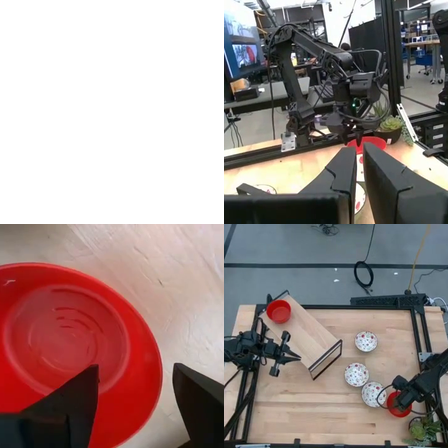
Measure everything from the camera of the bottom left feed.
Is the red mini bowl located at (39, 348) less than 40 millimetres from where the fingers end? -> no
